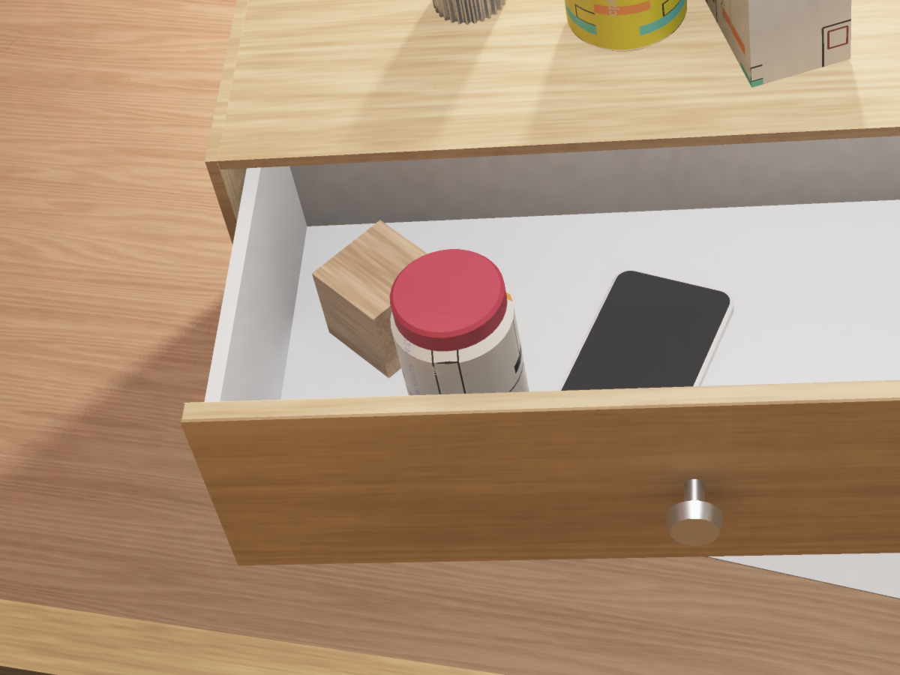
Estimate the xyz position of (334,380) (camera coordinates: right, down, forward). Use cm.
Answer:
(-6.6, 2.5, 117.3)

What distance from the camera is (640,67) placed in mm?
1102

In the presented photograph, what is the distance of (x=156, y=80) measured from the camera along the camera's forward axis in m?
1.584

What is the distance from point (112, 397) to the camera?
1.388 metres

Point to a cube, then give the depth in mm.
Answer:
(365,293), 1141 mm

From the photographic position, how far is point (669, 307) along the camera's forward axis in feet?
3.809

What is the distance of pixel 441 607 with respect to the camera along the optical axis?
124.5cm

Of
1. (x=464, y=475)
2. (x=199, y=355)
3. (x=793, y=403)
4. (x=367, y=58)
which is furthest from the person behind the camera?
(x=199, y=355)

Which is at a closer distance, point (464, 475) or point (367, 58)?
point (464, 475)

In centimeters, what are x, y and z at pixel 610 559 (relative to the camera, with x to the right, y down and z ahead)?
(9.8, 13.5, 124.9)

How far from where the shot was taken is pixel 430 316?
1.040 meters

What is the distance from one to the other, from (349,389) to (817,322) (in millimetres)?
266

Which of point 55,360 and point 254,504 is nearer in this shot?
point 254,504

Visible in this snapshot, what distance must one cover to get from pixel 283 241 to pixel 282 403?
0.209 meters

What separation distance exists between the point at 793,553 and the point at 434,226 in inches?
12.40

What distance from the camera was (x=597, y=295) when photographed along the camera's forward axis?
3.888 feet

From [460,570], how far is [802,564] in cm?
20.7

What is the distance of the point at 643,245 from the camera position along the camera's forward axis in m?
1.204
